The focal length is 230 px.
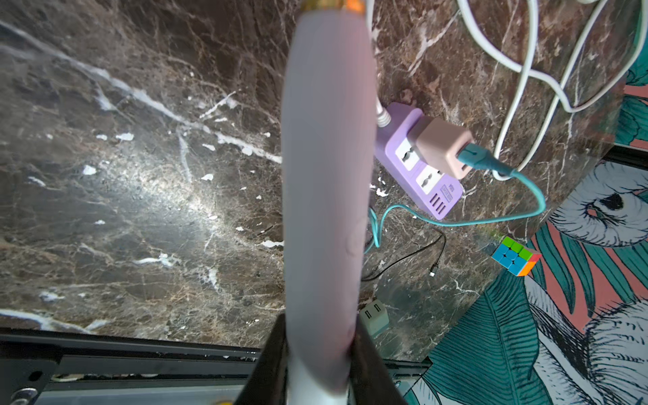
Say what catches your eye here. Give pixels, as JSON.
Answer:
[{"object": "white electric toothbrush", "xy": [326, 176]}]

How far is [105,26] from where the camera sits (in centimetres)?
12.3

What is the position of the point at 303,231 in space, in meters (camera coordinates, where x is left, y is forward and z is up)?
(0.003, 0.055, -0.008)

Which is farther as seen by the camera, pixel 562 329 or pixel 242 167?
pixel 562 329

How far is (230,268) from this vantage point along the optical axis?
225 mm

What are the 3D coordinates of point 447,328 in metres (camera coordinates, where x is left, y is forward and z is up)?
(-0.342, 0.600, -0.326)

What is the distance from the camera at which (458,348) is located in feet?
2.138

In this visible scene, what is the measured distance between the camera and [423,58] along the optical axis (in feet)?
0.721

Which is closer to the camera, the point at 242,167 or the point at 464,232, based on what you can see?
the point at 242,167

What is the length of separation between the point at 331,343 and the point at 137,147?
0.167m

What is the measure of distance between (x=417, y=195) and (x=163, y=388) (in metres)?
0.349

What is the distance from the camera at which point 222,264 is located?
21.9 cm

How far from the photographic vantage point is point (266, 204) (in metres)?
0.212

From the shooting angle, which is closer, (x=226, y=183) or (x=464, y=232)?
(x=226, y=183)

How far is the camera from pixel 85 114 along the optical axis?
0.135m

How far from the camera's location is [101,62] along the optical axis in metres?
0.128

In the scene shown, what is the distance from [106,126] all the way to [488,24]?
0.348 metres

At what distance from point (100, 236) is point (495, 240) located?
63.7cm
